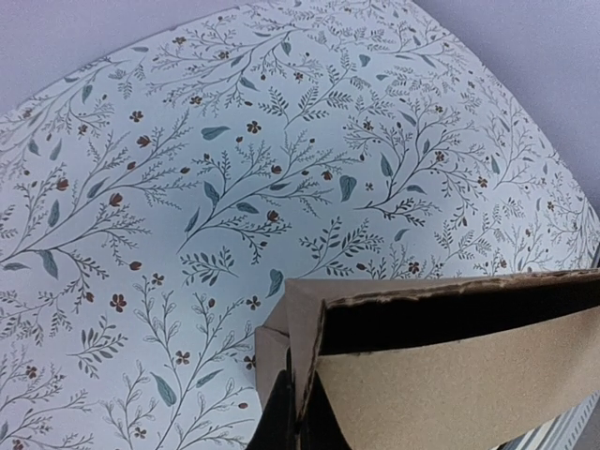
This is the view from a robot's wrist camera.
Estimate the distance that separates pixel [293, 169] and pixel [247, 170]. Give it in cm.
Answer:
4.9
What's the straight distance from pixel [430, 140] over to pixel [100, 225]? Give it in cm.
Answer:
41.3
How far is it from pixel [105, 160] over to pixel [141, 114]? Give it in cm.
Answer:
7.0
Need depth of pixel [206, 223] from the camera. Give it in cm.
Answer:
30.4
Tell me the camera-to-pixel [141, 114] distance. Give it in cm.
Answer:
33.3
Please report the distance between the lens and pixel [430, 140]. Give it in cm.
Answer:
39.9
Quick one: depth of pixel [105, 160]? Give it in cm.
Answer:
30.6
